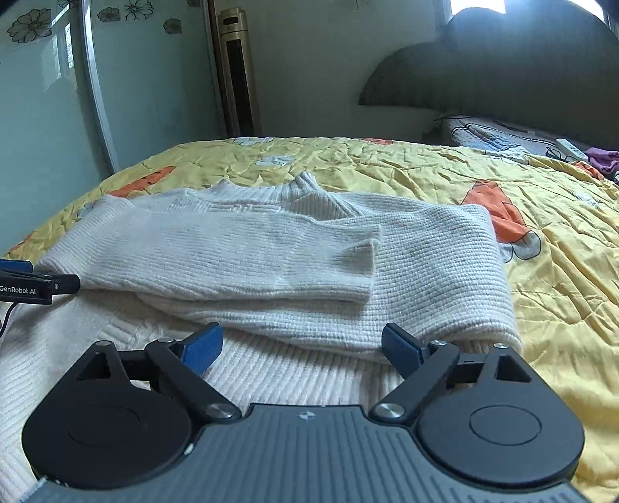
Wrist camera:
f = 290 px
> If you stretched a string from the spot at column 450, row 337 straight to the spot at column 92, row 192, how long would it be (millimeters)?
Just about 678 millimeters.
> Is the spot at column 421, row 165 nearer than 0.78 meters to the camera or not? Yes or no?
yes
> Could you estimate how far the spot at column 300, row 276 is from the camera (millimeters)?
198 millimeters or so.
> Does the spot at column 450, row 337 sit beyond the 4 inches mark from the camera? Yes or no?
yes
